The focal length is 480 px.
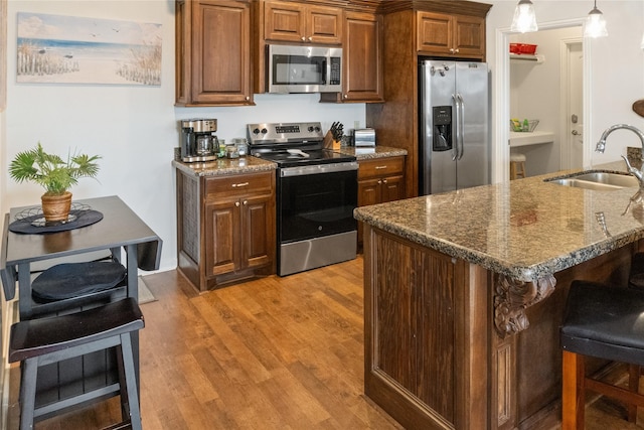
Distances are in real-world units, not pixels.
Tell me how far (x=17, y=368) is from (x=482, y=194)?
101 inches

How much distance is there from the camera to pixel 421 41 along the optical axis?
440 cm

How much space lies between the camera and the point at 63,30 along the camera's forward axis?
342 centimetres

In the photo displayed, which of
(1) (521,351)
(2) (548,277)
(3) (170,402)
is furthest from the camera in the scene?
(3) (170,402)

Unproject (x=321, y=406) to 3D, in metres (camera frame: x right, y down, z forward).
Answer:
(0.00, 0.90, 2.26)

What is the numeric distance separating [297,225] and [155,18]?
77.4 inches

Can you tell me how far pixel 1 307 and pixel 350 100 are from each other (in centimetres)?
324

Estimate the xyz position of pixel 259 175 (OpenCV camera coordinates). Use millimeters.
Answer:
(-492, -307, 3777)

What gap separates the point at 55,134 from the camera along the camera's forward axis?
11.6 ft

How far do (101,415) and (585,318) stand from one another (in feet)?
6.79

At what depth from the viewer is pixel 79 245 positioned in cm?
185

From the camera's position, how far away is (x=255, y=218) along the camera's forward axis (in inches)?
151

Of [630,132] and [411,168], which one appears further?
[411,168]

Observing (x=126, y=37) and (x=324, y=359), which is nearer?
(x=324, y=359)

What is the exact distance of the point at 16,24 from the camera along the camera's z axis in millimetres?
3266

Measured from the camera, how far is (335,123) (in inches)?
187

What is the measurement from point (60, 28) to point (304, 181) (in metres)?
2.07

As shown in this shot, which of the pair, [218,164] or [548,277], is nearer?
[548,277]

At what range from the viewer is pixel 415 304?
1921mm

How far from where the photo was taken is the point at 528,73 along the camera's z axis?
6574mm

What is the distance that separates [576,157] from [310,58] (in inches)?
160

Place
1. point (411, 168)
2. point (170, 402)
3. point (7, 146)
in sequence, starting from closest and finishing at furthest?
point (170, 402), point (7, 146), point (411, 168)

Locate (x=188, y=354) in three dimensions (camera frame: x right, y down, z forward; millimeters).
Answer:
(-759, 796, 2748)
